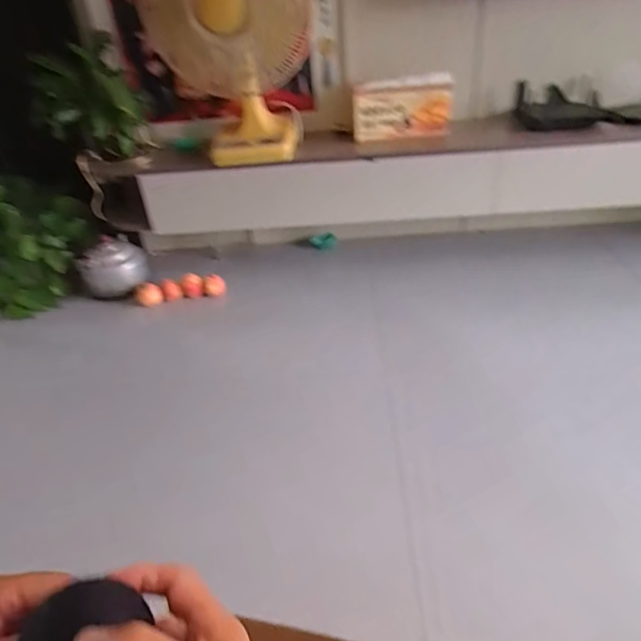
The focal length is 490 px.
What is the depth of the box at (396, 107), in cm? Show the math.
Edge pixels: (352, 112), (452, 102)
Real size ~ 29.4 cm
Apparent size = sqrt((452 - 352)**2 + (112 - 102)**2) = 100 px
Depth = focal length * real size / apparent size = 490 * 29.4 / 100 = 144.1 cm
